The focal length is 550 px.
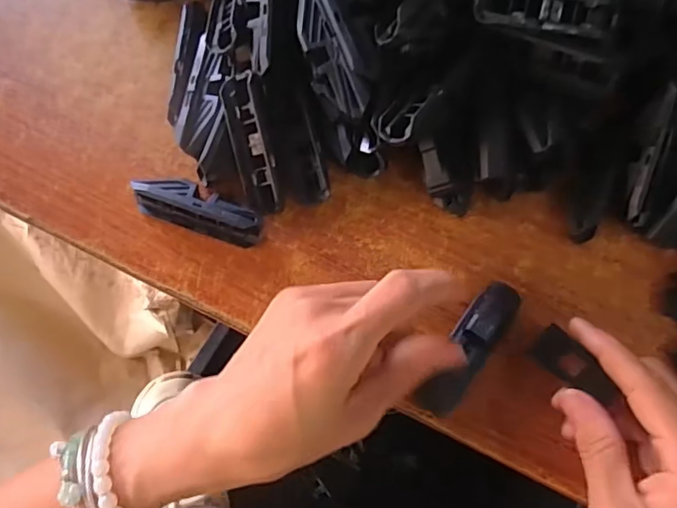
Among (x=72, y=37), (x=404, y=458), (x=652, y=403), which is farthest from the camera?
(x=404, y=458)

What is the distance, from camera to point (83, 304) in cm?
75.8

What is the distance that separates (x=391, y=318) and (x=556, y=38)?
159 mm

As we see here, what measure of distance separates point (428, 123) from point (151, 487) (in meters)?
0.210

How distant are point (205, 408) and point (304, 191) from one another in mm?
122

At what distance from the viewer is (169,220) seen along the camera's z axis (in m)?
0.299

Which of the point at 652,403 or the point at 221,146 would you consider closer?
the point at 652,403

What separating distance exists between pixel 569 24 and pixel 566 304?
13.9 centimetres

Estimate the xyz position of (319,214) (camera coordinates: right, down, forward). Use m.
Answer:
(-0.010, -0.022, 0.303)

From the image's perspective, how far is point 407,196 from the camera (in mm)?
305

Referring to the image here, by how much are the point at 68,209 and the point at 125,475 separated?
148mm

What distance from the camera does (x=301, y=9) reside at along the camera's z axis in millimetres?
276

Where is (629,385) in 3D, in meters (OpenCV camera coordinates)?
(0.122, 0.055, 0.231)

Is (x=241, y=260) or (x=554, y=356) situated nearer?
(x=554, y=356)

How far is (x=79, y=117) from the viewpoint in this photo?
1.037 feet

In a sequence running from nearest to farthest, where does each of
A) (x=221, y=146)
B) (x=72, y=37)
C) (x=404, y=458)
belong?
(x=221, y=146) → (x=72, y=37) → (x=404, y=458)

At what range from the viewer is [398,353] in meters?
0.236

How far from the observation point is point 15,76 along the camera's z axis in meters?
0.323

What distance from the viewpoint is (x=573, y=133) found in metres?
0.292

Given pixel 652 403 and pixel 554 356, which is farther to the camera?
pixel 554 356

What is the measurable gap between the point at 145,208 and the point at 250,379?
0.416ft

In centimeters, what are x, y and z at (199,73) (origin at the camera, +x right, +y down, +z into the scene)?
(-7.7, -9.9, 30.1)

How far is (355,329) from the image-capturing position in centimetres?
21.1
